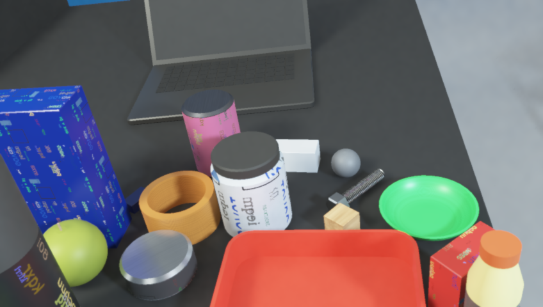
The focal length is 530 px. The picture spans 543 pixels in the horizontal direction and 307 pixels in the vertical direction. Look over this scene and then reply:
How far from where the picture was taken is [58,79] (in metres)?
1.136

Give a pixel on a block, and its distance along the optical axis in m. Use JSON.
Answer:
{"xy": [300, 155], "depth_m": 0.734}

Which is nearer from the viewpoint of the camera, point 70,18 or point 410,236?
point 410,236

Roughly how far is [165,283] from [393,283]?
0.247m

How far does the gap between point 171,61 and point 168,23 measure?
75 mm

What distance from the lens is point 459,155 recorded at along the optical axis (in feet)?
2.413

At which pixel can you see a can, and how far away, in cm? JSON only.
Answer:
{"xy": [209, 123], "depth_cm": 71.0}

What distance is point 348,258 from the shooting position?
1.979 feet

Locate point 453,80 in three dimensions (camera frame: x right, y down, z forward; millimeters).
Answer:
(961, -383, 2779)

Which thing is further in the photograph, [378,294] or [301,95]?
[301,95]

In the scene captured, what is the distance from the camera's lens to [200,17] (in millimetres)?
1077

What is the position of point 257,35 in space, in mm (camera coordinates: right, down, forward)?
(-29, -240, 1072)

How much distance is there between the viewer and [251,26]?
1070mm

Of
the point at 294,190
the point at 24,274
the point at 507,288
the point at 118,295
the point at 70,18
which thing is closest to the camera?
the point at 507,288

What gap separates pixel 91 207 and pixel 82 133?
94 millimetres

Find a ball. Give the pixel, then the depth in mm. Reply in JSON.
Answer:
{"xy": [346, 162], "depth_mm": 703}

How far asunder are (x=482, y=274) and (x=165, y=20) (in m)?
0.852

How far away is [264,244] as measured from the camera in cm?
61.0

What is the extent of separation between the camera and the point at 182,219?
634mm

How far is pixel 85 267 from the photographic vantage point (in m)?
0.594
